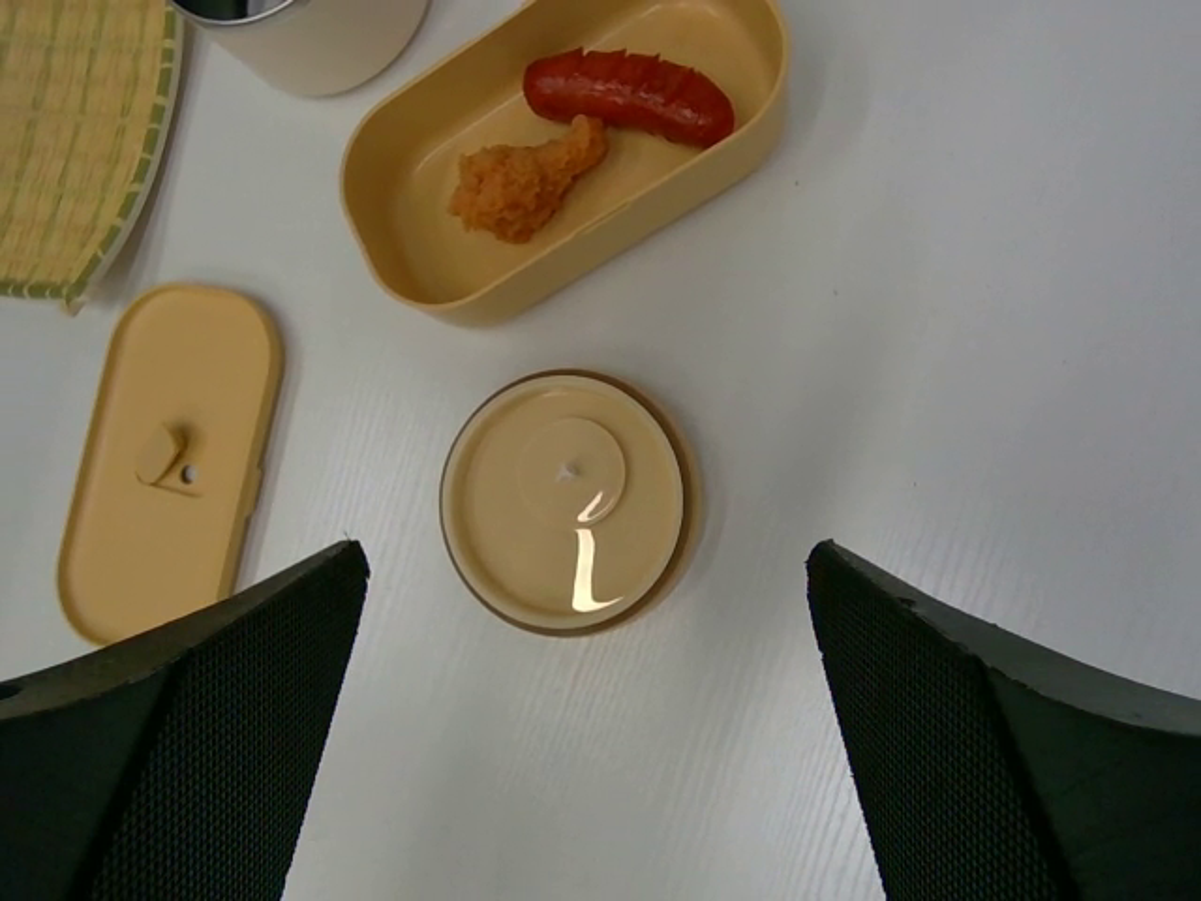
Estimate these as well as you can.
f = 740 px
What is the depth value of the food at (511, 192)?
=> 29.7 cm
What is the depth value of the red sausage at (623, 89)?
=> 29.6 cm
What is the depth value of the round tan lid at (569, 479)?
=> 30.6 cm
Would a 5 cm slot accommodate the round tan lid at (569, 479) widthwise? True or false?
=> false
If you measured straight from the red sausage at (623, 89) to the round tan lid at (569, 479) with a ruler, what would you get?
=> 16.0 cm
